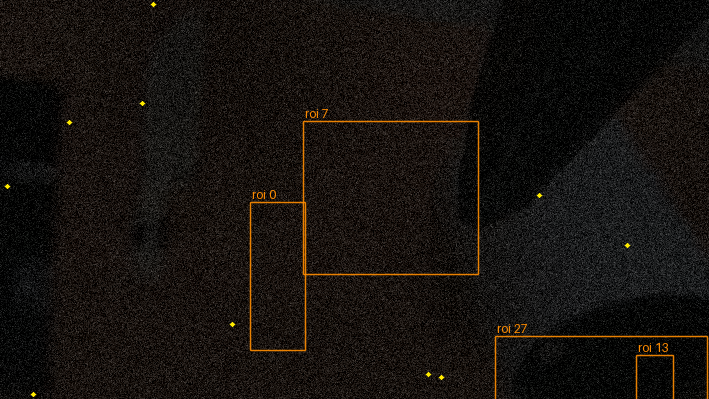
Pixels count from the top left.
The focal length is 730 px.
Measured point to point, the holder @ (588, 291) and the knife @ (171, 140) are 29.4 cm apart.
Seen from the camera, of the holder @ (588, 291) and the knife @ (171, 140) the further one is the knife.
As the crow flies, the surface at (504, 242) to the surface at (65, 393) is 49.5 cm.
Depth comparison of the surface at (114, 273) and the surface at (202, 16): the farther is the surface at (114, 273).
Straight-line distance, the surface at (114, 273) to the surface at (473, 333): 35.4 cm.
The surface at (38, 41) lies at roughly 46.3 cm from the camera.
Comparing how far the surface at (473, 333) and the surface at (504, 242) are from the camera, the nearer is the surface at (504, 242).
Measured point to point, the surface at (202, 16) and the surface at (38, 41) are 11.4 cm apart.
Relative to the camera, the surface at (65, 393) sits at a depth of 72.6 cm.
